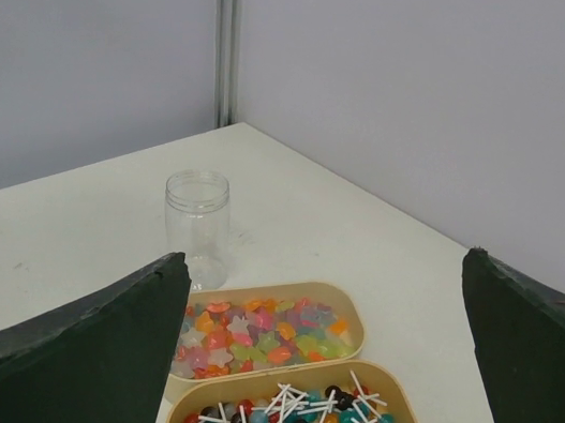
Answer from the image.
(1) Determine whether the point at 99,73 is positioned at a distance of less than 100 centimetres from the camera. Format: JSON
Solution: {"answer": true}
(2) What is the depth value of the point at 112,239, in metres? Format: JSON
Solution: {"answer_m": 0.575}
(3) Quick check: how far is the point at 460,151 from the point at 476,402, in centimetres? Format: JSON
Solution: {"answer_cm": 31.3}
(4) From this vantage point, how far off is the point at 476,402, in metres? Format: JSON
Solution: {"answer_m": 0.426}
